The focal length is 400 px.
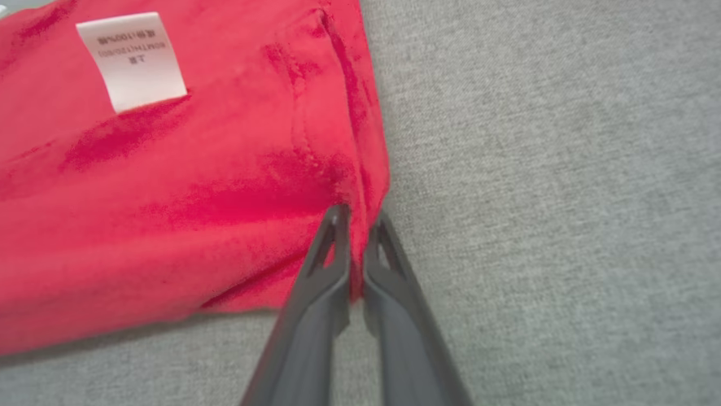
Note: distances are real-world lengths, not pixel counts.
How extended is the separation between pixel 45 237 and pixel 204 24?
0.114 meters

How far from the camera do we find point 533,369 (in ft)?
0.335

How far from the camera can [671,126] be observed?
0.119 meters

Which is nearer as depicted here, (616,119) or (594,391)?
(594,391)

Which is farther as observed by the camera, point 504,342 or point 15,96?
point 15,96

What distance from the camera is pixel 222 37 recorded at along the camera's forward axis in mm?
170

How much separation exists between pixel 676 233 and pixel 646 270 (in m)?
0.013

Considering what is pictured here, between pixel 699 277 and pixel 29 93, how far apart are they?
11.03 inches

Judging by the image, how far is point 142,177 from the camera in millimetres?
139

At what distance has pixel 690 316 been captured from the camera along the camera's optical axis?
9.9 cm

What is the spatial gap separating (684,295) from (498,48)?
0.311 ft

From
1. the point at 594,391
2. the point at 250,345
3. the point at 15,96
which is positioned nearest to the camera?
the point at 594,391

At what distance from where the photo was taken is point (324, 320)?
7.3 cm

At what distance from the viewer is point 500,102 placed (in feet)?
0.442

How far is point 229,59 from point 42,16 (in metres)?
0.156

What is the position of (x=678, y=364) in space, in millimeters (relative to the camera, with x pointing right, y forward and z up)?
(74, 96, -37)

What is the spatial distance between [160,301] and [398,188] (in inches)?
3.22

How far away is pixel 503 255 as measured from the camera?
0.114m

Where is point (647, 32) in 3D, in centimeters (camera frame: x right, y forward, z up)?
(9.7, 13.5, 5.7)

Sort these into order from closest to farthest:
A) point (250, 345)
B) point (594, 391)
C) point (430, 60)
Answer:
point (594, 391)
point (250, 345)
point (430, 60)

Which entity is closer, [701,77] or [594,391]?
[594,391]

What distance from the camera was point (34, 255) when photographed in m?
0.134

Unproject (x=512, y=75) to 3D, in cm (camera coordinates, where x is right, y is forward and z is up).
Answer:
(5.2, 13.9, 4.4)
